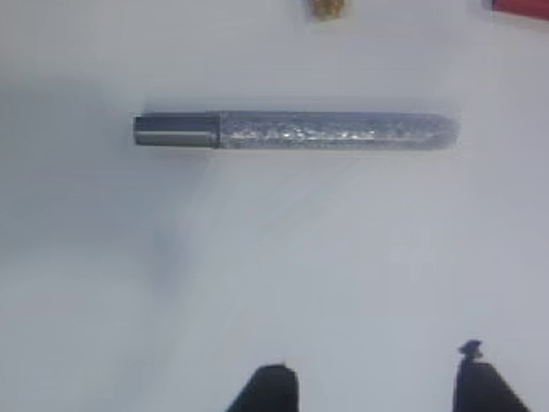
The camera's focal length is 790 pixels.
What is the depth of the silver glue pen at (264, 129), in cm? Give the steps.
Real span ≈ 12.9 cm
Edge pixels: (135, 128), (457, 132)
Apparent span = sqrt((457 - 135)^2 + (132 - 128)^2) = 322 px
Depth = focal length * real span / apparent span = 790 * 12.9 / 322 = 31.6 cm
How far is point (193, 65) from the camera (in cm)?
32.3
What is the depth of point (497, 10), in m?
0.33
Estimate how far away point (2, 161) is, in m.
0.32
